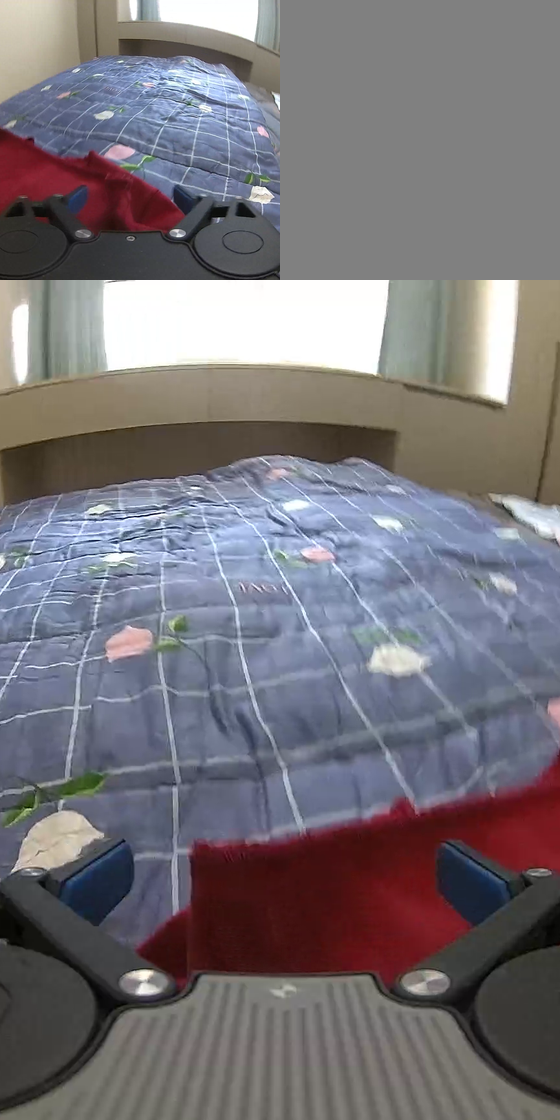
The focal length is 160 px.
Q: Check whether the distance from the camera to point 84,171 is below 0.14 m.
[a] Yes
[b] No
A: b
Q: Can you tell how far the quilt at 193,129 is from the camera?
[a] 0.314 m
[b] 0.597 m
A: a
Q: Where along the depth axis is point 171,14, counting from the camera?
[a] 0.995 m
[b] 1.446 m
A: b
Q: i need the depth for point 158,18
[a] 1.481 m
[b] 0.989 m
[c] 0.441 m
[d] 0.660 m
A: a
